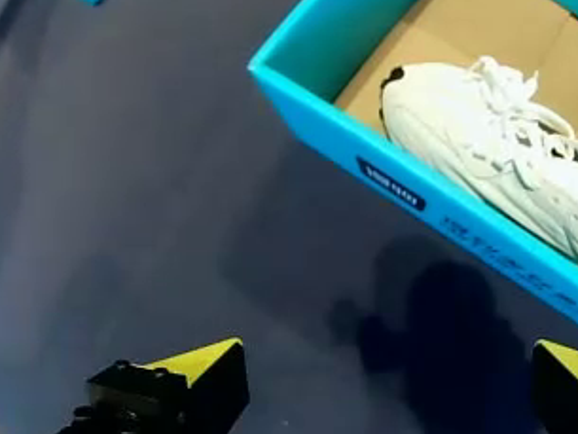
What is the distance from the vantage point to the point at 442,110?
0.264m

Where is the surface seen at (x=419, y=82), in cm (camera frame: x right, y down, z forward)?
(9.6, -10.3, 27.8)

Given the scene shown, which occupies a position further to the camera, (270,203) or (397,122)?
(270,203)

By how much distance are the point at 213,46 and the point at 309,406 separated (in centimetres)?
38.0

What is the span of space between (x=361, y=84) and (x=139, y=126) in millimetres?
249

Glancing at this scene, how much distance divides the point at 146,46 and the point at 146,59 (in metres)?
0.021

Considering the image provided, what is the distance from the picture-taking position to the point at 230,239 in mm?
375

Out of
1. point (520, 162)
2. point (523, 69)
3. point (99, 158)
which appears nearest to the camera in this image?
point (520, 162)

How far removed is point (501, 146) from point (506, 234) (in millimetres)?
78

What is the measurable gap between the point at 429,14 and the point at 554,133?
0.632 ft

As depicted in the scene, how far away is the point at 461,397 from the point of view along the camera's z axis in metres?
0.301

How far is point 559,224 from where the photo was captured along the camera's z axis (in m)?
0.209

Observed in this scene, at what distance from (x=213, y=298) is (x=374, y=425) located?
0.616 feet

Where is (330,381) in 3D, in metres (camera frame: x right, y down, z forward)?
(0.031, 0.147, 0.334)

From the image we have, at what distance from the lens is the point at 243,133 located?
0.386m

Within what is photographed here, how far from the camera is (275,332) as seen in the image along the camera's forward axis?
352 millimetres

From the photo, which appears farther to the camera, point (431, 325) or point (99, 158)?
point (99, 158)

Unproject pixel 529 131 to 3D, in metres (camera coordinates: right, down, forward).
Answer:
(0.160, -0.058, 0.229)

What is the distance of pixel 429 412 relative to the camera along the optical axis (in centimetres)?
30.6

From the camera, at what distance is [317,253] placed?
351 mm

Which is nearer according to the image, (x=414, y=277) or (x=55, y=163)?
(x=414, y=277)

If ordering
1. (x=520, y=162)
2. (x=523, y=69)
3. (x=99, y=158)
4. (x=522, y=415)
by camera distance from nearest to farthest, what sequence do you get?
(x=520, y=162) < (x=522, y=415) < (x=523, y=69) < (x=99, y=158)

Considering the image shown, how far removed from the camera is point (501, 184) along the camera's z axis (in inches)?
9.34
